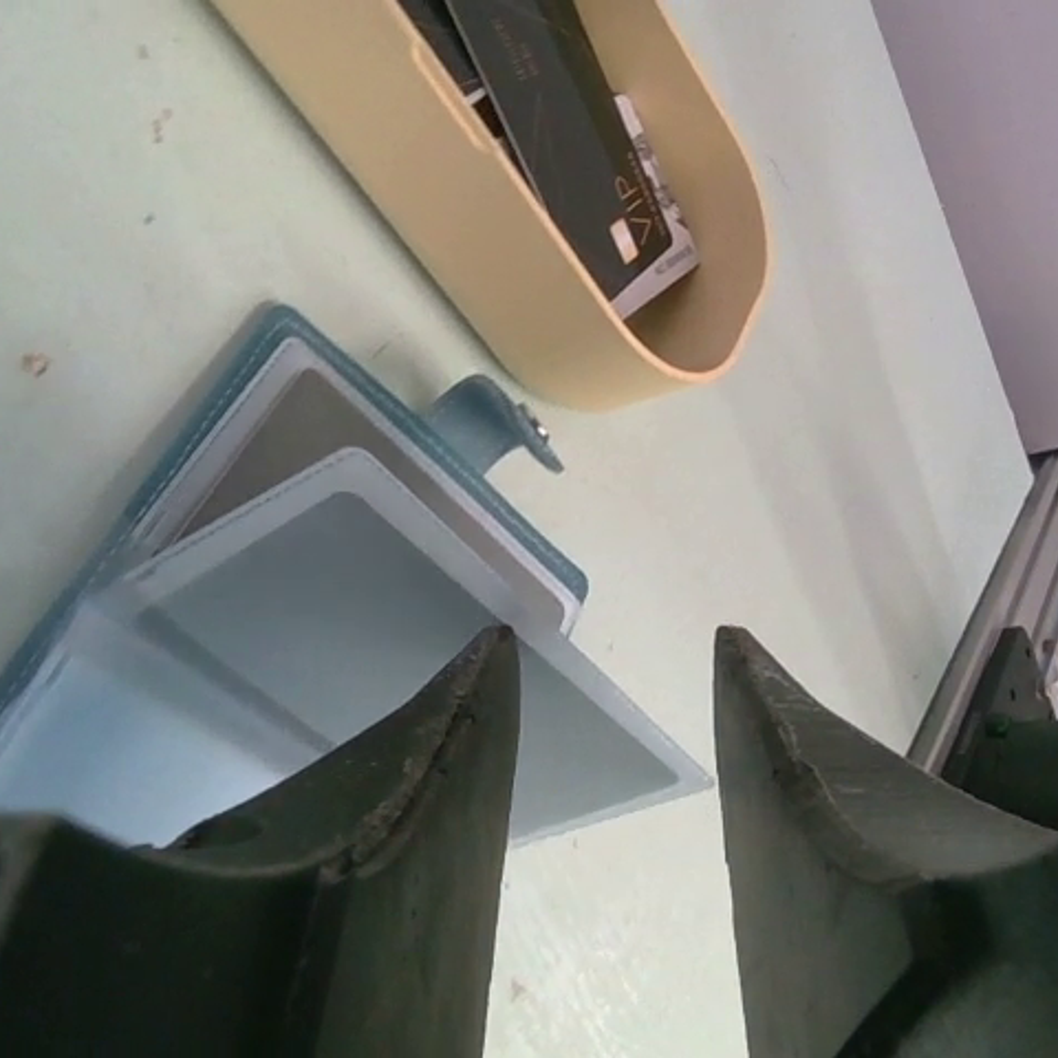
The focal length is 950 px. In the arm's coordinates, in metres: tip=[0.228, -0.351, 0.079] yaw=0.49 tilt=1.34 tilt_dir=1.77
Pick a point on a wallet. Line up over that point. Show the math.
Wallet: pixel (318, 552)
Going straight down, the gripper lands at: (570, 653)
Error right in the image ≈ -0.036 m
Error up in the image ≈ 0.013 m
Image right, in the arm's axes = (cos(yaw), sin(yaw)) = (cos(0.49), sin(0.49)) = (0.882, 0.471)
Image up, in the arm's axes = (-sin(yaw), cos(yaw)) = (-0.471, 0.882)
Move = error right × image right + error up × image up = -0.036 × (0.882, 0.471) + 0.013 × (-0.471, 0.882) = (-0.038, -0.005) m
Goal = tip + move = (0.228, -0.351) + (-0.038, -0.005) = (0.190, -0.356) m
Distance to move = √((-0.038)² + (-0.005)²) = 0.038 m
Lined up before moving (within 0.02 m)? 0.038 ≥ 0.02, so no
